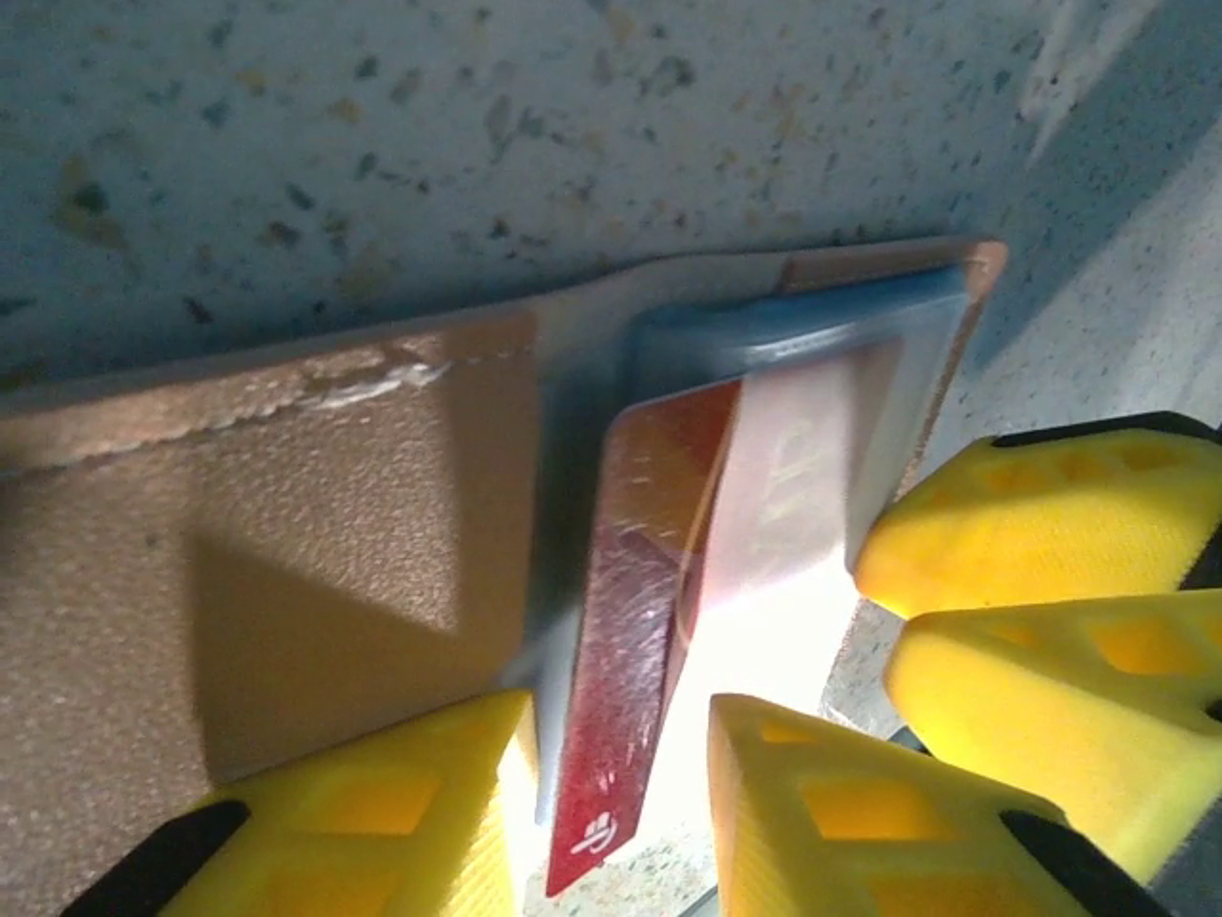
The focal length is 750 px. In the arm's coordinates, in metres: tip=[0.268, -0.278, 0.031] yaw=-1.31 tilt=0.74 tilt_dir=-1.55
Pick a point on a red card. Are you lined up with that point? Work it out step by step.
Red card: at (640, 612)
Spot straight below the gripper: (590, 699)
Gap right in the picture: about 0.008 m
Gap up in the picture: about 0.010 m
Picture right, in the arm's axes = (cos(yaw), sin(yaw)) = (cos(-1.31), sin(-1.31)) = (0.258, -0.966)
Picture up, in the arm's axes = (-sin(yaw), cos(yaw)) = (0.966, 0.258)
Move = gap right * picture right + gap up * picture up = 0.008 * (0.258, -0.966) + 0.010 * (0.966, 0.258) = (0.012, -0.005) m
New position = tip + move = (0.268, -0.278) + (0.012, -0.005) = (0.280, -0.283) m
Length of the move = sqrt(0.012^2 + (-0.005)^2) = 0.013 m
Lined up (within 0.02 m)? 0.013 < 0.02, so yes
